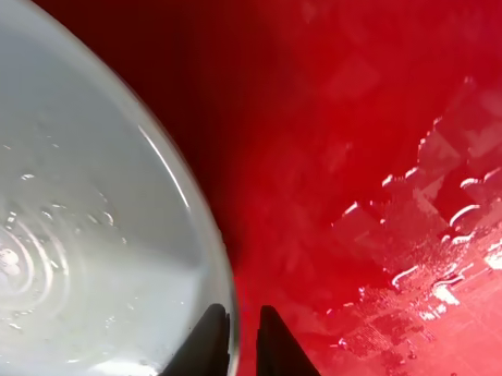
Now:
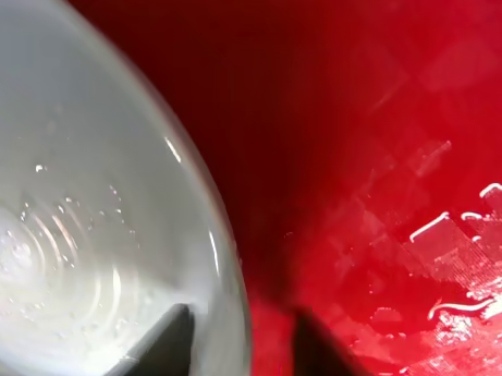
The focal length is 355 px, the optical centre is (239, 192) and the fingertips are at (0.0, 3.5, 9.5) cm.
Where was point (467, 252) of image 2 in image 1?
[377, 233]
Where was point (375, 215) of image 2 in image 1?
[300, 207]
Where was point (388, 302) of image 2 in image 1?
[320, 283]
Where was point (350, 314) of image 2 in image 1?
[291, 297]
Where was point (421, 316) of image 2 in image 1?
[349, 291]
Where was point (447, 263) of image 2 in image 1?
[362, 243]
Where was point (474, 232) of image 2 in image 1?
[380, 216]
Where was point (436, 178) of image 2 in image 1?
[344, 172]
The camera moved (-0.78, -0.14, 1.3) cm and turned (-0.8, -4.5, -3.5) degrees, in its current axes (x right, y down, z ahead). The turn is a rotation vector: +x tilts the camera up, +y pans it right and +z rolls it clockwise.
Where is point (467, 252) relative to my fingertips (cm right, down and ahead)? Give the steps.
In image 1: (377, 233)
Lens distortion: small
Corrected for the turn = (377, 233) rotated by (0.8, 4.5, 3.5) degrees = (407, 239)
Parallax in x = 407 - 467 = -60 px
Pixels from centre = 407 - 239 = 168 px
Depth = (focal length * move right - pixels from centre * move ahead) / parallax = (355 * (-0.78) - 168 * 1.3) / (-60) = (-276.9 - 218.4) / (-60) = -495.3 / (-60) = 8.3 cm
Right of the camera = (x - centre x) * depth / focal length = (467 - 239) * 8.3 / 355 = 5.3 cm
Down from the camera = (y - centre y) * depth / focal length = (252 - 192) * 8.3 / 355 = 1.4 cm
Offset = (right, down, depth) - fingertips = (5.3, 1.4, 8.3) - (0.0, 3.5, 9.5) = (5.3, -2.1, -1.2) cm
Would the fingertips close on that exact spot? no
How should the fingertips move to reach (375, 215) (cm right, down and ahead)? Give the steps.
In image 1: (300, 207)
Lens distortion: small
Corrected for the turn = (300, 207) rotated by (0.8, 4.5, 3.5) degrees = (328, 207)
Parallax in x = 328 - 375 = -47 px
Pixels from centre = 328 - 239 = 89 px
Depth = (focal length * move right - pixels from centre * move ahead) / parallax = (355 * (-0.78) - 89 * 1.3) / (-47) = (-276.9 - 115.7) / (-47) = -392.6 / (-47) = 8.4 cm
Right of the camera = (x - centre x) * depth / focal length = (375 - 239) * 8.4 / 355 = 3.2 cm
Down from the camera = (y - centre y) * depth / focal length = (215 - 192) * 8.4 / 355 = 0.5 cm
Offset = (right, down, depth) - fingertips = (3.2, 0.5, 8.4) - (0.0, 3.5, 9.5) = (3.2, -3.0, -1.1) cm
Would the fingertips close on that exact spot? no
